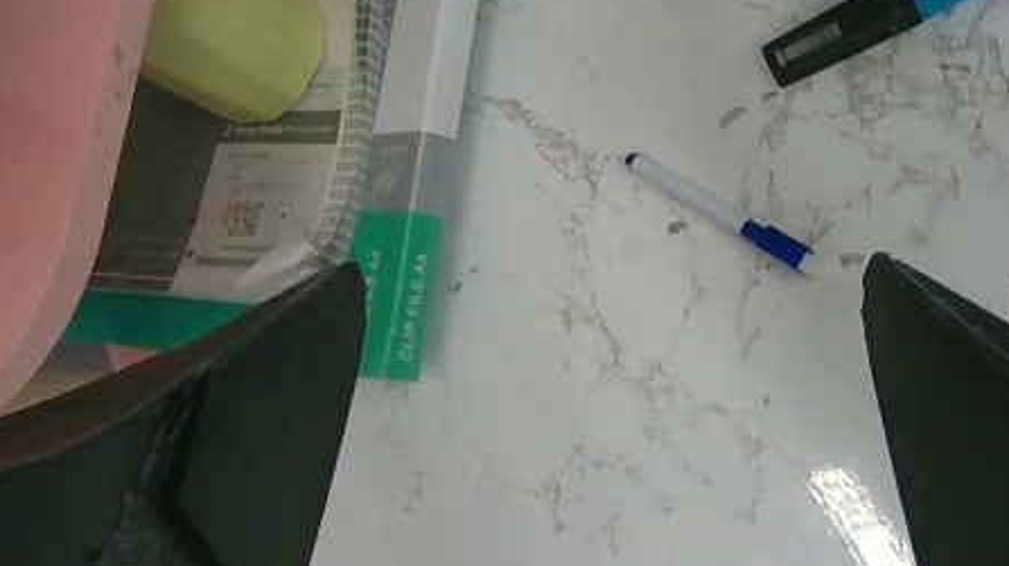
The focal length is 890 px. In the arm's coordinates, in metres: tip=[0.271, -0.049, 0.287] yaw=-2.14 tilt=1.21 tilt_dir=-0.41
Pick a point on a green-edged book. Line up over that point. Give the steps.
Green-edged book: at (373, 122)
Spot straight below the gripper: (854, 375)
Offset right in the image ≈ -0.232 m
Offset up in the image ≈ 0.134 m
Image right, in the arm's axes = (cos(yaw), sin(yaw)) = (cos(-2.14), sin(-2.14)) = (-0.539, -0.842)
Image up, in the arm's axes = (-sin(yaw), cos(yaw)) = (0.842, -0.539)
Move = offset right × image right + offset up × image up = -0.232 × (-0.539, -0.842) + 0.134 × (0.842, -0.539) = (0.238, 0.123) m
New position = tip + move = (0.271, -0.049) + (0.238, 0.123) = (0.509, 0.074) m
Distance to move = √(0.238² + 0.123²) = 0.268 m
Lined up to begin with (within 0.02 m)? 0.268 ≥ 0.02, so no
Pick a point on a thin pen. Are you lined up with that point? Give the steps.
Thin pen: at (721, 215)
Spot straight below the gripper: (854, 375)
Offset right in the image ≈ -0.057 m
Offset up in the image ≈ 0.078 m
Image right, in the arm's axes = (cos(yaw), sin(yaw)) = (cos(-2.14), sin(-2.14)) = (-0.539, -0.842)
Image up, in the arm's axes = (-sin(yaw), cos(yaw)) = (0.842, -0.539)
Move = offset right × image right + offset up × image up = -0.057 × (-0.539, -0.842) + 0.078 × (0.842, -0.539) = (0.096, 0.006) m
New position = tip + move = (0.271, -0.049) + (0.096, 0.006) = (0.367, -0.043) m
Distance to move = √(0.096² + 0.006²) = 0.096 m
Lined up (within 0.02 m)? 0.096 ≥ 0.02, so no
